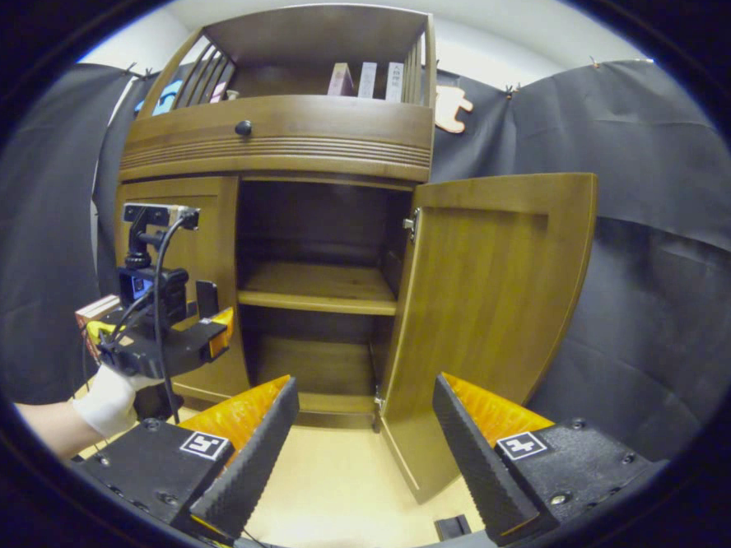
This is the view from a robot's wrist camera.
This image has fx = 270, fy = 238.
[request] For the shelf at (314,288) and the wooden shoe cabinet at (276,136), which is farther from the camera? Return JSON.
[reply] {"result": "shelf"}
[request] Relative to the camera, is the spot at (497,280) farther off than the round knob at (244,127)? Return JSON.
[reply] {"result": false}
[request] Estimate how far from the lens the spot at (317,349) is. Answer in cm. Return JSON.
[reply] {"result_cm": 74.9}
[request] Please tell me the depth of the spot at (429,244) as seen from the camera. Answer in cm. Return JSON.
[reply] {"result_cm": 32.7}
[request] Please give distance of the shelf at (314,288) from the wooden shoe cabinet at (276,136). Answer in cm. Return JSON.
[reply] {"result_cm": 31.2}
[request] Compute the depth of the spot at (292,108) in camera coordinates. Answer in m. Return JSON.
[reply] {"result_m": 0.314}
